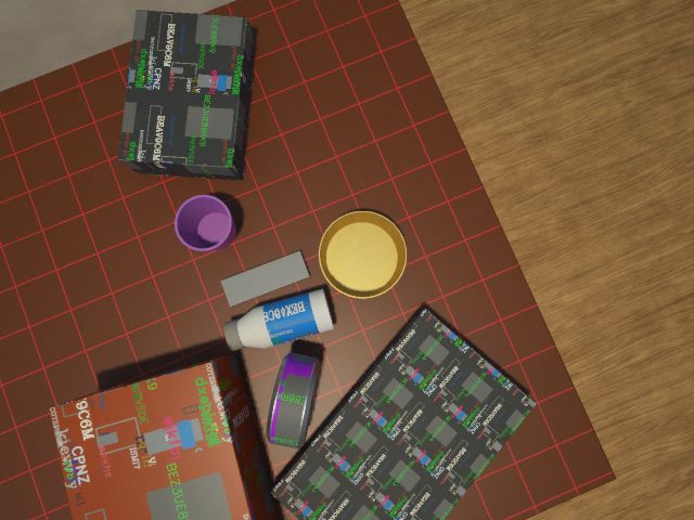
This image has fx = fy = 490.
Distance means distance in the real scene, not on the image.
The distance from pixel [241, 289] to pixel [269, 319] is 0.057 m.
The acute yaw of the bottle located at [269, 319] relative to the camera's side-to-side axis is 16°.
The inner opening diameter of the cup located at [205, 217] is 0.051 m.
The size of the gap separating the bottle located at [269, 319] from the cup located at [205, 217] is 0.070 m.
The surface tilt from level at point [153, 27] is 0°.
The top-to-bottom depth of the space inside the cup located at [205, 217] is 0.046 m.
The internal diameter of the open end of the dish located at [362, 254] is 0.087 m.
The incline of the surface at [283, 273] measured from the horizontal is 0°.
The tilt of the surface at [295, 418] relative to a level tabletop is 11°.
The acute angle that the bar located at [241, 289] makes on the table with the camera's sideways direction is 21°.
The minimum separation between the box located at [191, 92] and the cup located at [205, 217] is 0.029 m.
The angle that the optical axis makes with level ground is 84°.
